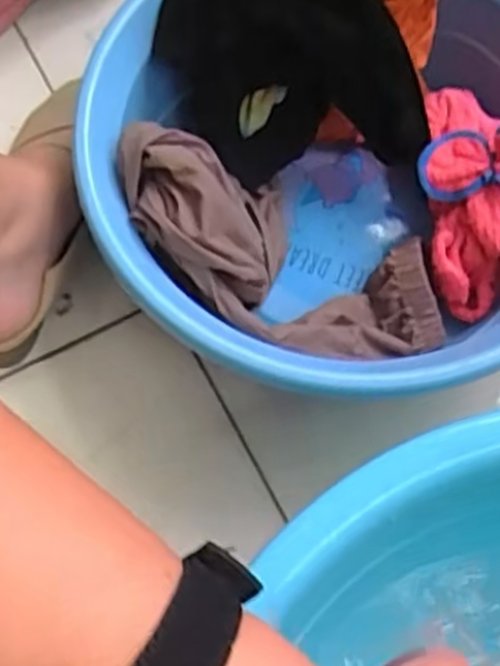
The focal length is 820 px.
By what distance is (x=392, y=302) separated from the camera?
1.880ft

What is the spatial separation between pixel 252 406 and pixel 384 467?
0.688 ft

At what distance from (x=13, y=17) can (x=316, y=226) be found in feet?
1.00

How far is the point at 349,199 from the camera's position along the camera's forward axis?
627 mm

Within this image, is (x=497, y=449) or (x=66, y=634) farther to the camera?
(x=497, y=449)

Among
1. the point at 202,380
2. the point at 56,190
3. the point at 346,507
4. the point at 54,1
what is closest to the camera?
the point at 346,507

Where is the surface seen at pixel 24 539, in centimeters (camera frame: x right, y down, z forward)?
(-5.4, 5.0, 19.6)

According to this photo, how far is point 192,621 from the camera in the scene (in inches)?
8.21

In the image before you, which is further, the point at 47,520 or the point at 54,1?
the point at 54,1

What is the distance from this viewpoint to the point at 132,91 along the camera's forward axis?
0.57 metres

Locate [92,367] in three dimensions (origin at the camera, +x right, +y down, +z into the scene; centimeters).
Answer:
(-11.5, 2.5, 60.0)

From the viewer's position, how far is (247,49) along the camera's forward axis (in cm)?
54.1

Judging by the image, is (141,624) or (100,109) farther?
(100,109)

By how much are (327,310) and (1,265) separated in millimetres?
214

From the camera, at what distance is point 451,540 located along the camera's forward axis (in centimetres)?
45.2

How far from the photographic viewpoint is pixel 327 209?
2.042ft

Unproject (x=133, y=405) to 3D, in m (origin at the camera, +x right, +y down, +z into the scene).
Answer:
(-0.085, 0.053, 0.601)

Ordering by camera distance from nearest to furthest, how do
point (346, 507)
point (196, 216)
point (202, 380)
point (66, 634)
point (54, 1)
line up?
point (66, 634)
point (346, 507)
point (196, 216)
point (202, 380)
point (54, 1)

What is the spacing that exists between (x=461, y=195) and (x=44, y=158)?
0.912 ft

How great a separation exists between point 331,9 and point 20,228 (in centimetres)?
23.5

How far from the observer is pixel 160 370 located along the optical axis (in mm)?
601

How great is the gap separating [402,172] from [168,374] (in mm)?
231

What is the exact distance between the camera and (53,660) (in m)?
0.19
